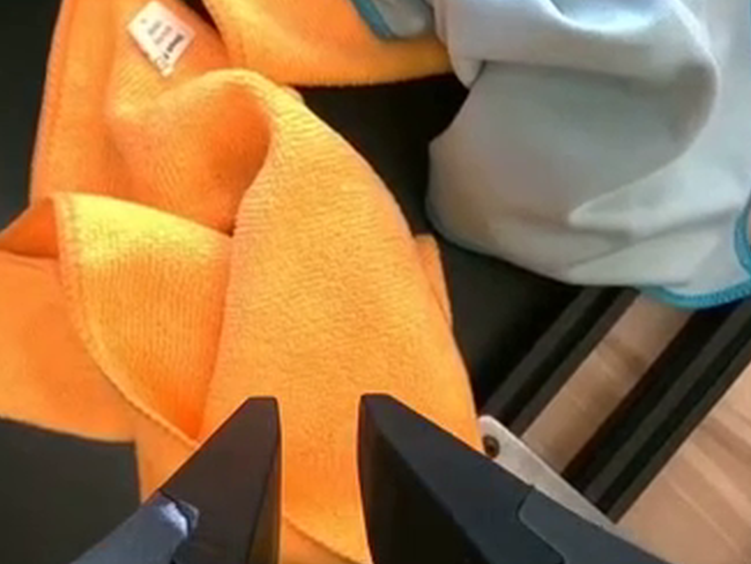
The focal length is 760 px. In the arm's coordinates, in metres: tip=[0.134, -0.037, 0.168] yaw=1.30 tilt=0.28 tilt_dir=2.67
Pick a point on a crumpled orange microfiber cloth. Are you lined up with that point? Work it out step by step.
Crumpled orange microfiber cloth: pixel (222, 276)
Where the gripper would land: (278, 337)
Error right in the picture ≈ -0.016 m
Error up in the picture ≈ 0.018 m
Picture right, in the arm's axes = (cos(yaw), sin(yaw)) = (cos(1.30), sin(1.30)) = (0.267, 0.964)
Picture up, in the arm's axes = (-sin(yaw), cos(yaw)) = (-0.964, 0.267)
Move = error right × picture right + error up × picture up = -0.016 × (0.267, 0.964) + 0.018 × (-0.964, 0.267) = (-0.022, -0.011) m
Goal = tip + move = (0.134, -0.037) + (-0.022, -0.011) = (0.112, -0.048) m
Length of the move = √((-0.022)² + (-0.011)²) = 0.025 m
Lined up (within 0.02 m)? 0.025 ≥ 0.02, so no
